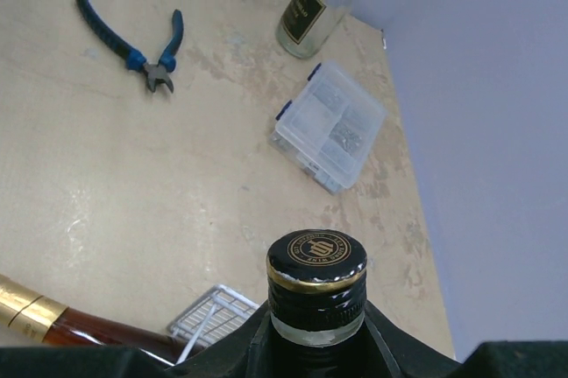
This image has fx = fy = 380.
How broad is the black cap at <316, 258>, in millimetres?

around 26 mm

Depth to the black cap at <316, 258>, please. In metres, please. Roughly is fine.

around 0.11 m

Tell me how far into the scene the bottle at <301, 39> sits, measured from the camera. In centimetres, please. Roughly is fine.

around 61 cm

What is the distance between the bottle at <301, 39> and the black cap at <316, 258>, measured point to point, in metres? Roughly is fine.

around 0.58 m

